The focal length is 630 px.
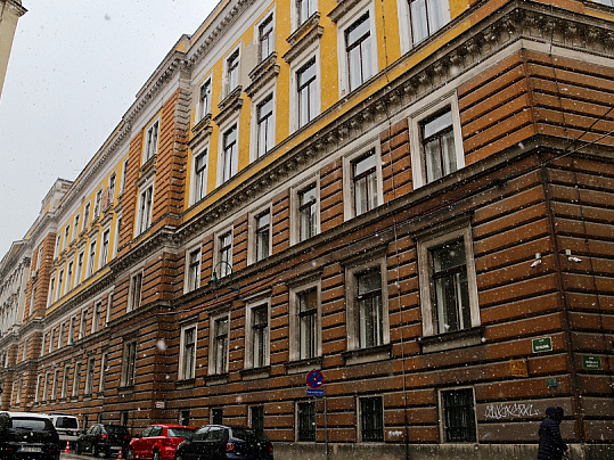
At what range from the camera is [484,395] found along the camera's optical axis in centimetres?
1569

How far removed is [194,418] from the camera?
29.6 metres

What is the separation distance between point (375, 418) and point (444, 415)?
9.49ft

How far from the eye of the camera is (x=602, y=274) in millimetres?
15219

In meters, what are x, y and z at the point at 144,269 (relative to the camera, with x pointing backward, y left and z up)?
(-36.92, 9.76, -2.35)

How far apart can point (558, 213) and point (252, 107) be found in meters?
17.6

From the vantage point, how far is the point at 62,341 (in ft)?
174

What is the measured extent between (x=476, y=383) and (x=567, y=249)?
12.8 ft

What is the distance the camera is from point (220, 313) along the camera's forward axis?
2911 centimetres

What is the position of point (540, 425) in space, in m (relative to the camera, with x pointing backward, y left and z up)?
(-13.48, -4.76, -4.00)

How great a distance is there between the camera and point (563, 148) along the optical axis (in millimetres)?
15794

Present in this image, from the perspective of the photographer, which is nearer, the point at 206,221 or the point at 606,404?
the point at 606,404

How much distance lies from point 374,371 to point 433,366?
250 cm

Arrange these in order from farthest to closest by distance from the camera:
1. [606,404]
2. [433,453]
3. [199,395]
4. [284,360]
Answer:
1. [199,395]
2. [284,360]
3. [433,453]
4. [606,404]

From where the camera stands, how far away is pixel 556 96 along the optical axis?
1641 centimetres

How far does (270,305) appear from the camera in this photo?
82.9ft

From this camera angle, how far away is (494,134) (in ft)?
55.0

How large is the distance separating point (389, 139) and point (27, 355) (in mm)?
53608

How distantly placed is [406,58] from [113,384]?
90.6ft

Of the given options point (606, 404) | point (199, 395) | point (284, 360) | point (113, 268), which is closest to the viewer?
point (606, 404)

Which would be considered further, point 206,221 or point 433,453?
point 206,221

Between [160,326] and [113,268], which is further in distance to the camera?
[113,268]

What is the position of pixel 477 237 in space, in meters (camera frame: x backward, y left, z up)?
(-16.82, -4.43, -0.18)
